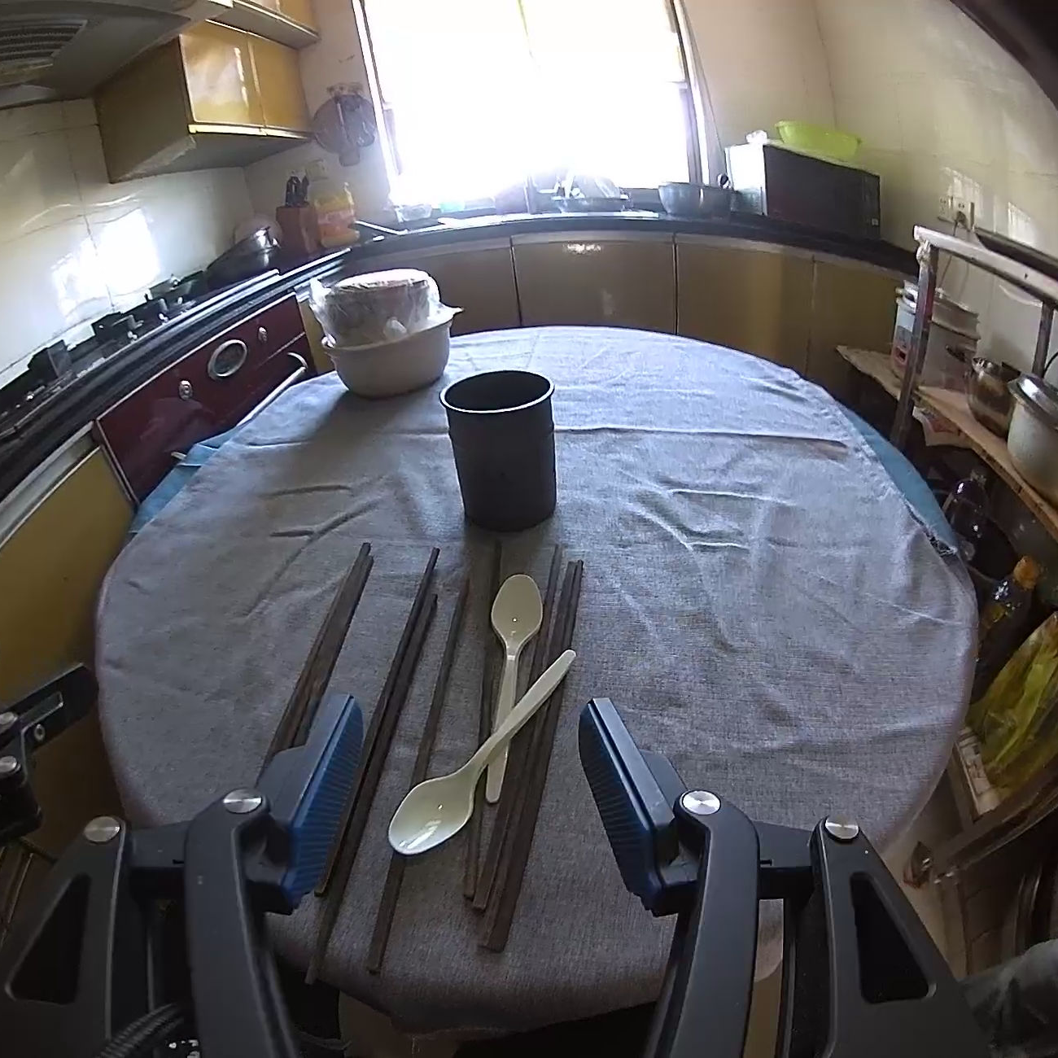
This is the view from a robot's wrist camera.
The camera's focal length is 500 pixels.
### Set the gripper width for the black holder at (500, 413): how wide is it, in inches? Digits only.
2.9

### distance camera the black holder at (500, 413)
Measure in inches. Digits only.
12.4

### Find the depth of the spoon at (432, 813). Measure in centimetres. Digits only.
22.1

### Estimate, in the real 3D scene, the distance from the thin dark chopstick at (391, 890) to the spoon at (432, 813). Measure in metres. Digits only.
0.044

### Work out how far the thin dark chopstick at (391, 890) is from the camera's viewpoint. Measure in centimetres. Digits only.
19.9

